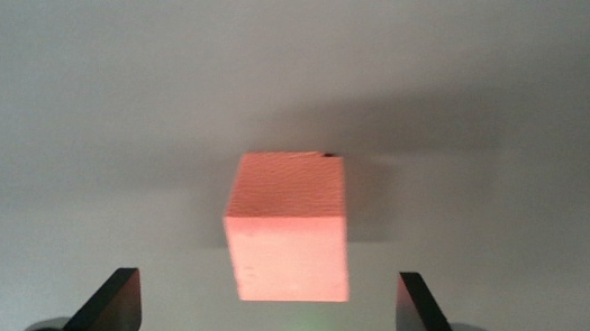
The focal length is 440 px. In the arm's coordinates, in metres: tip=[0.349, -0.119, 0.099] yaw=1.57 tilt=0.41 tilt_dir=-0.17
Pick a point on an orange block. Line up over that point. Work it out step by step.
Orange block: pixel (288, 228)
Going straight down, the gripper lands at: (290, 154)
Error right in the picture ≈ 0.002 m
Error up in the picture ≈ -0.013 m
Picture right, in the arm's axes = (cos(yaw), sin(yaw)) = (cos(1.57), sin(1.57)) = (0.001, 1.000)
Picture up, in the arm's axes = (-sin(yaw), cos(yaw)) = (-1.000, 0.001)
Move = error right × picture right + error up × picture up = 0.002 × (0.001, 1.000) + (-0.013) × (-1.000, 0.001) = (0.013, 0.002) m
New position = tip + move = (0.349, -0.119) + (0.013, 0.002) = (0.362, -0.117) m
Length of the move = √(0.013² + 0.002²) = 0.013 m
Already lined up (within 0.02 m)? 0.013 < 0.02, so yes
